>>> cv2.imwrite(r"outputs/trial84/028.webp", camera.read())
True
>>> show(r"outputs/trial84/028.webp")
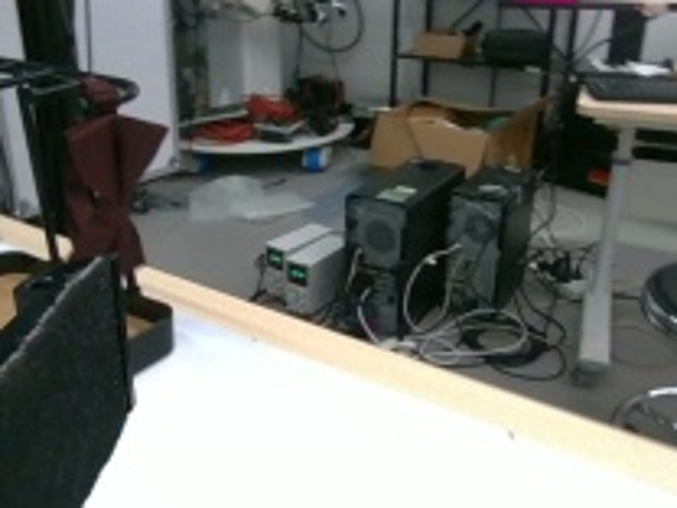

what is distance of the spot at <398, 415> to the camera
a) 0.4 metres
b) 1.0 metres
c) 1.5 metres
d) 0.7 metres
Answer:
a
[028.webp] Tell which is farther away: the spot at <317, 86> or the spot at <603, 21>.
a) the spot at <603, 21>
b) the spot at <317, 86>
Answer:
b
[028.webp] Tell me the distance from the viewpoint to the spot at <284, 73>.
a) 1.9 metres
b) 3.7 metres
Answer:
b
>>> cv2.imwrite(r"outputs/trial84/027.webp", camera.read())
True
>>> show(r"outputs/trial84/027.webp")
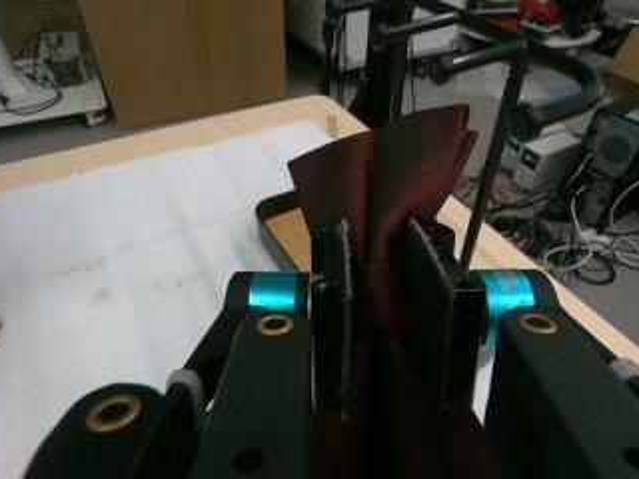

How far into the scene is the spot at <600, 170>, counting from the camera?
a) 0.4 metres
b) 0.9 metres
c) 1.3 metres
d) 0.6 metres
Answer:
c
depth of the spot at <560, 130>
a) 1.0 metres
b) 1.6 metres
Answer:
b
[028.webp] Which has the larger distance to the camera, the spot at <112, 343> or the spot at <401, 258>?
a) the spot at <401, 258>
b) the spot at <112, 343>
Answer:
a
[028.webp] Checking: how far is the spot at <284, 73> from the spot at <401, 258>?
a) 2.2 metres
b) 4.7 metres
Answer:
a
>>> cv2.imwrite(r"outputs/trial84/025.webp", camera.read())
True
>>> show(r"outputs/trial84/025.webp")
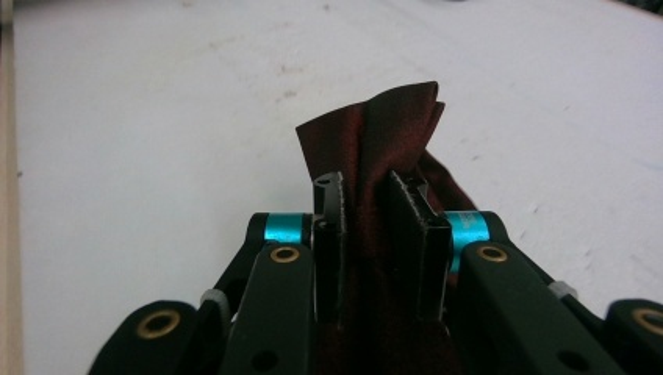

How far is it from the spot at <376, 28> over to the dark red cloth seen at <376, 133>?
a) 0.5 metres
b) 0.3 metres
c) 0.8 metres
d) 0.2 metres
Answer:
d
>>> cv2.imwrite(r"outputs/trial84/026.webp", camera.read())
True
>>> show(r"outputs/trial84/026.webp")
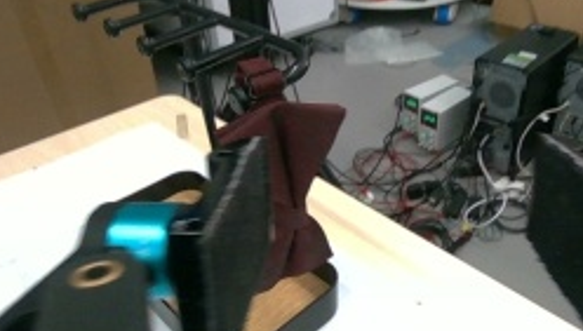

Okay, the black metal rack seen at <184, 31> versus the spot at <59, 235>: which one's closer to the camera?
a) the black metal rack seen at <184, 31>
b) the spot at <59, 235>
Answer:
a
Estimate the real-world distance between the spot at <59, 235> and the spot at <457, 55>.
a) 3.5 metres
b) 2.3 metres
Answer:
b
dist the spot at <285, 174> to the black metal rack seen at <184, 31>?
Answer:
0.1 metres
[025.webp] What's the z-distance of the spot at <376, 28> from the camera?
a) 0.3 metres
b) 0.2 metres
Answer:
a
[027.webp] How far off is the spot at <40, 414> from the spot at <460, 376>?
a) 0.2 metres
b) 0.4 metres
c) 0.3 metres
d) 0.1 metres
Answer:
c
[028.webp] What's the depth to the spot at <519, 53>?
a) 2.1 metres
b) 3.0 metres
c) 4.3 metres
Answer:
b
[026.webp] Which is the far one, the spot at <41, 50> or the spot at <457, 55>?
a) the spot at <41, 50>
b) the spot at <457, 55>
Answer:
b
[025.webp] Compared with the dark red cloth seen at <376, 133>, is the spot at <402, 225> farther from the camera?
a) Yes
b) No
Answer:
b
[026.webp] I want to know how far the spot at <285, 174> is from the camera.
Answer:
0.3 metres
